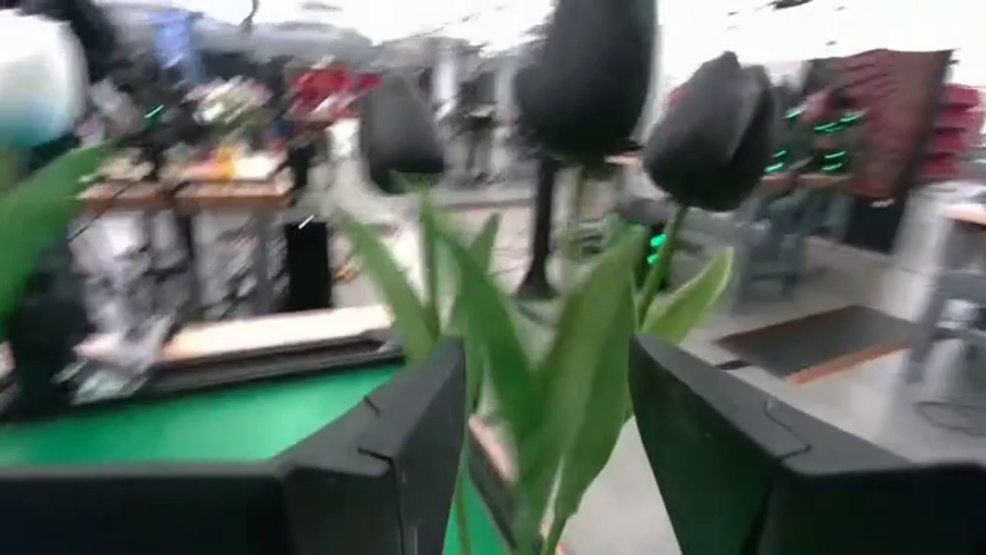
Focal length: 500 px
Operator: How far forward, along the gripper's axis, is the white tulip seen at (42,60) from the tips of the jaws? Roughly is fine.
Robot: ~0.10 metres
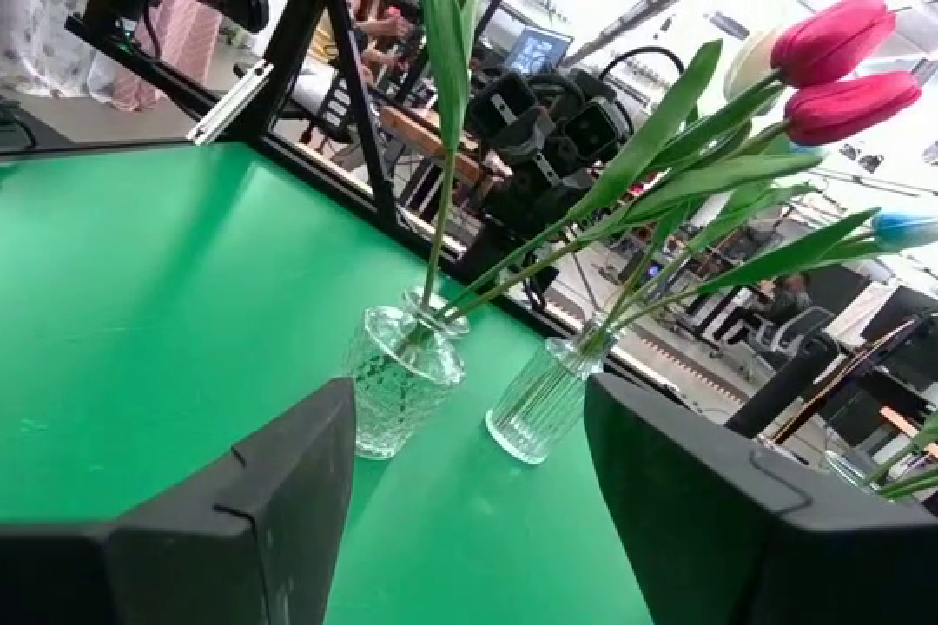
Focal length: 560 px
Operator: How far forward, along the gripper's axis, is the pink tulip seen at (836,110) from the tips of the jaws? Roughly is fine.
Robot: ~0.17 metres
